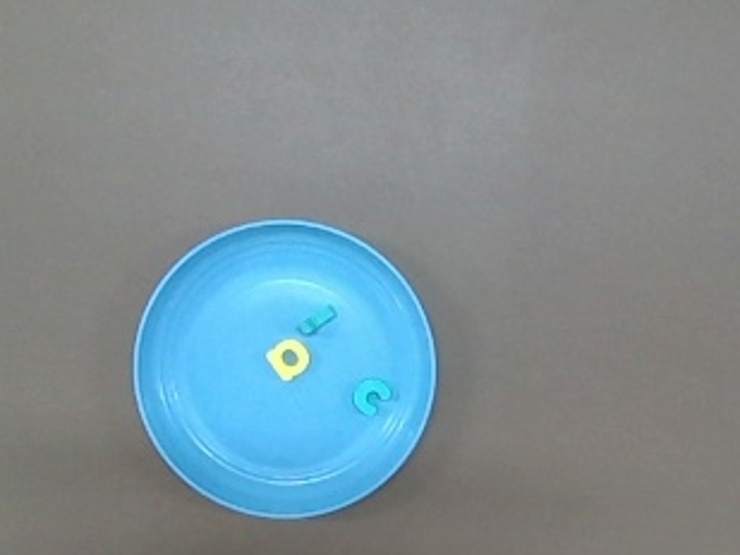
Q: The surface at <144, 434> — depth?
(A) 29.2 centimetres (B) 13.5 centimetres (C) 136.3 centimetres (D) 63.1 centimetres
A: (D) 63.1 centimetres
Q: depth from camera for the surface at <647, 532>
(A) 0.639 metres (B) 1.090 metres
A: (A) 0.639 metres
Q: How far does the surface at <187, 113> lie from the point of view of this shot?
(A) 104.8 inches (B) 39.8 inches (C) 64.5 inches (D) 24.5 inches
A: (D) 24.5 inches
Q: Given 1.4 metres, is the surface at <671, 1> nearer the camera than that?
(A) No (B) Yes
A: (B) Yes
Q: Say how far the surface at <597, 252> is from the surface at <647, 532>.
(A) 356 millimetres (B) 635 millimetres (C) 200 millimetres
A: (C) 200 millimetres
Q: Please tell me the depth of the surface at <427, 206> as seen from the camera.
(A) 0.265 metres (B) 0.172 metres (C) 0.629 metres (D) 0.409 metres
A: (C) 0.629 metres
